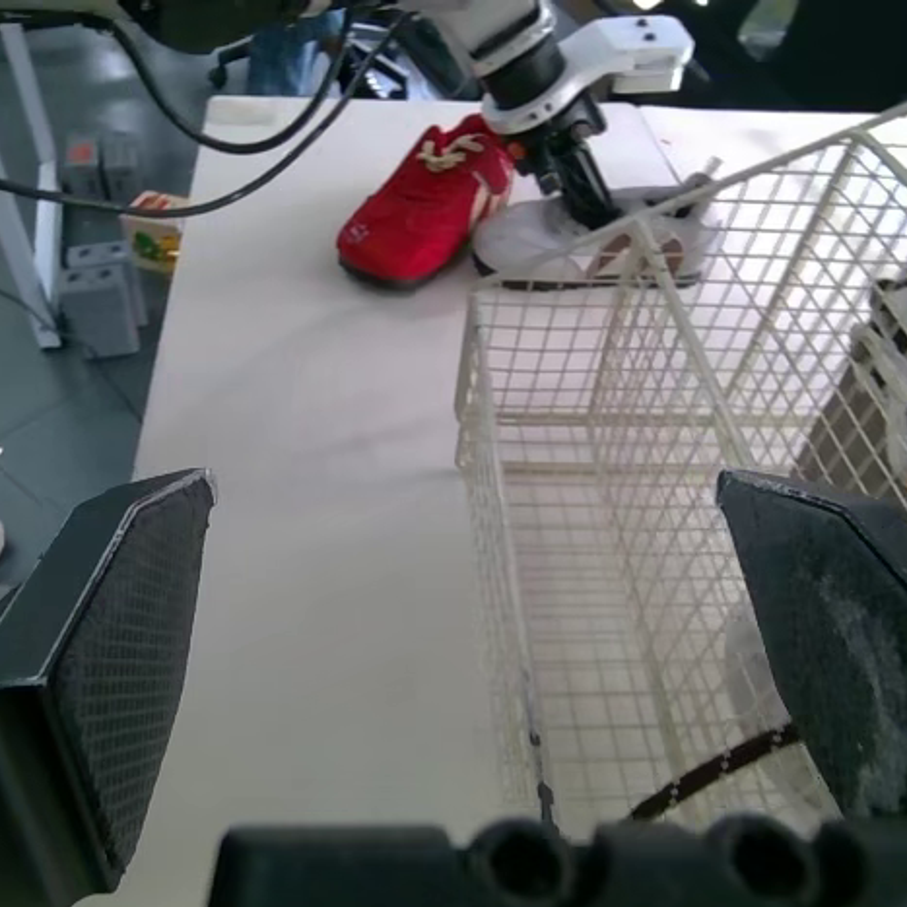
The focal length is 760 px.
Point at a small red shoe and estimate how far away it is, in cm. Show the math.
Pixel: (408, 232)
Edges: (395, 176), (466, 242)
Span in pixels = √((466 − 395)² + (242 − 176)²) = 97 px
Physical span ≈ 6.6 cm
Distance from the camera = focal length × physical span / span in pixels = 760 × 6.6 / 97 = 51.7 cm
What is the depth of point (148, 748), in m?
0.076
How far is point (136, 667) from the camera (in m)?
0.074
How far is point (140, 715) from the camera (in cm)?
7.4
